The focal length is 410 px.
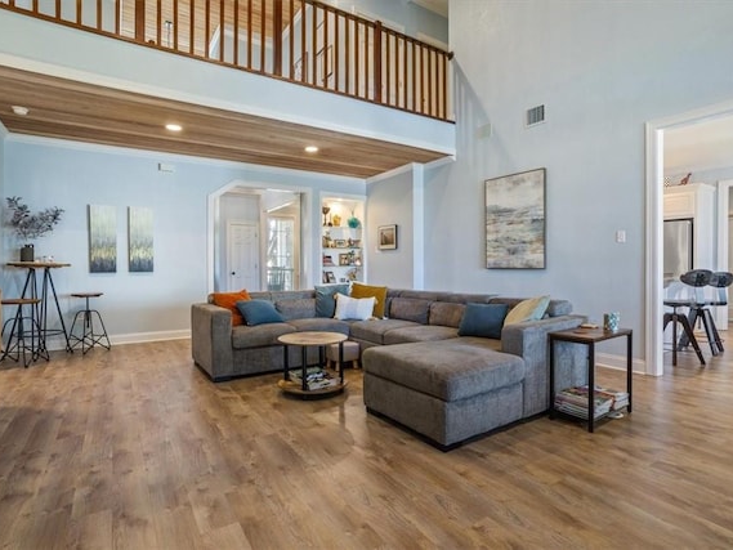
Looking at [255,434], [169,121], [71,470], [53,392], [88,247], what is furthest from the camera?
[88,247]

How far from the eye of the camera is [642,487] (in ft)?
6.52

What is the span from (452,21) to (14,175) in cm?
601

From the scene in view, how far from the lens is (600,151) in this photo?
167 inches

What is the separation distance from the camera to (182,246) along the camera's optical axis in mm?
5980

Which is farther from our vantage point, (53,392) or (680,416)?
(53,392)

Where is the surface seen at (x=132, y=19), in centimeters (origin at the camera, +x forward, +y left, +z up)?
(684, 388, 423)

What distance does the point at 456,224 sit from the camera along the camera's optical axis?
590 cm

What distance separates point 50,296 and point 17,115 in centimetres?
215

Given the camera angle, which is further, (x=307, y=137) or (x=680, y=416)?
(x=307, y=137)

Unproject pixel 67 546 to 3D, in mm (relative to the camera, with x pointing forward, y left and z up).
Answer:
(1582, 1146, -1042)

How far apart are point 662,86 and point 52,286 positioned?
701 cm

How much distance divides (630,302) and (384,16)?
5.70 meters

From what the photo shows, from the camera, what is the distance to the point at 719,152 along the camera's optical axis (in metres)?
6.44

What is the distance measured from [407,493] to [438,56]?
567cm

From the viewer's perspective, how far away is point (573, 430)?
269cm

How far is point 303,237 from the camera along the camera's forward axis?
703 centimetres

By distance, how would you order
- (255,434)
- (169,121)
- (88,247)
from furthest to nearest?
(88,247) > (169,121) > (255,434)

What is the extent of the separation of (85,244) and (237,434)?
165 inches

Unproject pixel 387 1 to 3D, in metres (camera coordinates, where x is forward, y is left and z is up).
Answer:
(6.75, -0.34, 4.45)

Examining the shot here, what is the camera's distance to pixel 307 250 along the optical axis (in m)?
7.01

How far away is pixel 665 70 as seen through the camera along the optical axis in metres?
3.79

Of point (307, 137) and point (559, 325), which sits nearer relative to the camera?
point (559, 325)
